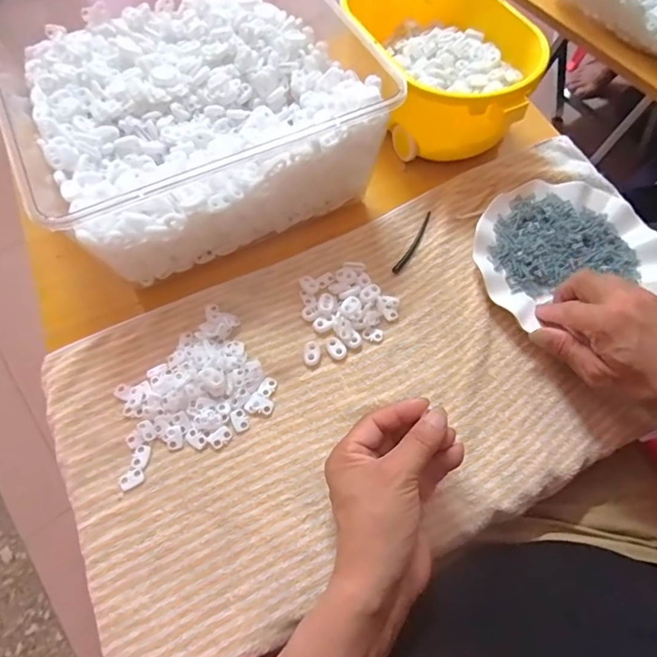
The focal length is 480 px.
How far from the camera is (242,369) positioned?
42.1cm

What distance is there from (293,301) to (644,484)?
0.373 m

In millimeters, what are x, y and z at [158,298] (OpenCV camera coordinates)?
(-175, -32, 498)

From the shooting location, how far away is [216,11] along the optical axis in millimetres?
472

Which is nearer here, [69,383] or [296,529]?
[296,529]

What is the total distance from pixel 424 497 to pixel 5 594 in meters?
0.794

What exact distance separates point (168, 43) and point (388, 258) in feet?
1.016

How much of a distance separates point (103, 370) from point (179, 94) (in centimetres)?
26.5

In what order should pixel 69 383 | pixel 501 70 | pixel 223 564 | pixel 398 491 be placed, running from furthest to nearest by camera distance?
pixel 501 70
pixel 69 383
pixel 223 564
pixel 398 491

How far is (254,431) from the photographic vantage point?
40.5 cm

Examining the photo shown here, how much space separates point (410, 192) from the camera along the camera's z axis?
0.543 metres

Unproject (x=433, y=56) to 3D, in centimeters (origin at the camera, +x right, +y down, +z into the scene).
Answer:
(12.1, -31.2, 53.6)

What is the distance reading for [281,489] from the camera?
38.4 cm

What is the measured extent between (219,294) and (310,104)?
201 mm

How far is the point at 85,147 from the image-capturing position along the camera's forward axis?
415 millimetres

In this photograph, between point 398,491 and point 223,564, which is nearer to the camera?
point 398,491

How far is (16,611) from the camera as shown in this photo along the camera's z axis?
0.785 meters

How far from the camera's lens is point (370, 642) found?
284 mm

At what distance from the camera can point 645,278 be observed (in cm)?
45.6

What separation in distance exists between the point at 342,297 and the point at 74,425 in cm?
25.5

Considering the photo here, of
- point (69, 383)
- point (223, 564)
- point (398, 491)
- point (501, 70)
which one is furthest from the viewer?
point (501, 70)

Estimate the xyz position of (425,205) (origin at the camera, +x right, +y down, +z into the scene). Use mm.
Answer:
(104, -131, 504)

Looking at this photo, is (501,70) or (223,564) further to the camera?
(501,70)
